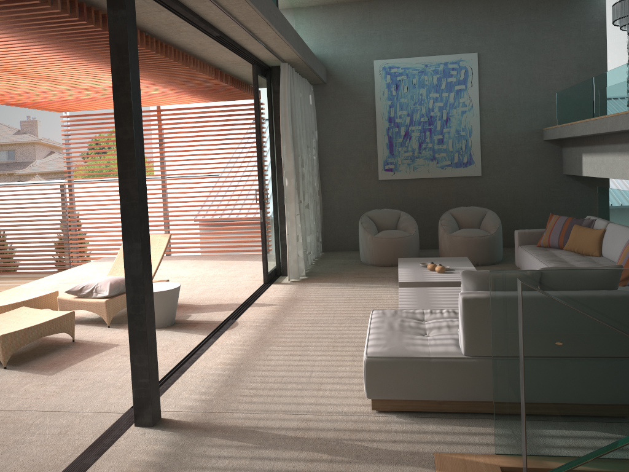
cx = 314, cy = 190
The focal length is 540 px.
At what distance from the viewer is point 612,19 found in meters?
8.50

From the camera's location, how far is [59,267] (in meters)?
10.6

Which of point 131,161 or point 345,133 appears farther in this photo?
point 345,133

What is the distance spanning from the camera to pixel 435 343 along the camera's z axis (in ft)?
11.4

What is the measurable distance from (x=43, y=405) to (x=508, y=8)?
852 cm

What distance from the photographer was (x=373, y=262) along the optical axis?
26.5ft

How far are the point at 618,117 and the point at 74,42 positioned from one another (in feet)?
18.4

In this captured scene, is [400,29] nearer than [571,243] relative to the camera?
No

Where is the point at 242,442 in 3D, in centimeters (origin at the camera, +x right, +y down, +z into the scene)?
(-41, 145, 312)

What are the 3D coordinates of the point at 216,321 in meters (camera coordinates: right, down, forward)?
(-1.02, 1.37, 5.65)

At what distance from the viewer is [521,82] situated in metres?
8.99

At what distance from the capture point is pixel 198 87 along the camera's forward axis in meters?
7.91

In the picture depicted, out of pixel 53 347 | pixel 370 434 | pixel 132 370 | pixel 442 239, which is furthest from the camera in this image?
pixel 442 239

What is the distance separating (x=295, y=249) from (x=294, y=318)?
6.10ft

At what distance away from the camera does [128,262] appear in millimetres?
3317

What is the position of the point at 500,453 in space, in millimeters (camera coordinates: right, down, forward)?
(983, 1385, 2862)

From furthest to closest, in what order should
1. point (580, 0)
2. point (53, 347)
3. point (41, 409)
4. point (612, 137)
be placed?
1. point (580, 0)
2. point (612, 137)
3. point (53, 347)
4. point (41, 409)

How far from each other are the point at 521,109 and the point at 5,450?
8.35m

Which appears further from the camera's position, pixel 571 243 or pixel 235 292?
pixel 235 292

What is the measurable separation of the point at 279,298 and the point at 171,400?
9.07 feet

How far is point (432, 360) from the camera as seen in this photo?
330 centimetres

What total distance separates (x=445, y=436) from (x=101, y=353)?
317cm

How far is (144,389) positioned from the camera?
3.35 meters
